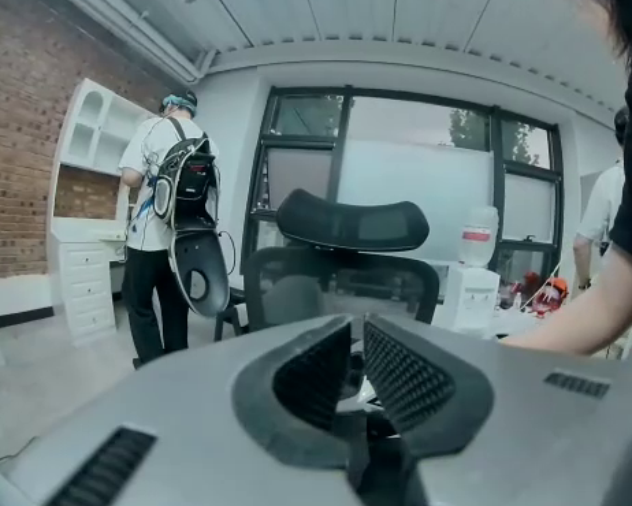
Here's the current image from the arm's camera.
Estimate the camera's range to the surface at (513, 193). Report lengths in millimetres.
1426 millimetres.
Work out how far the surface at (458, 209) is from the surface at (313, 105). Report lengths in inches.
74.4 inches.
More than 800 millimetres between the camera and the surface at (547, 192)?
Yes.
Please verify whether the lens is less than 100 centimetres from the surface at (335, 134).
No.
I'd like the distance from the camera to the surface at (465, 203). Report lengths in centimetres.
161.0 centimetres.
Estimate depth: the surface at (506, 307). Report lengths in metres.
1.492 metres.
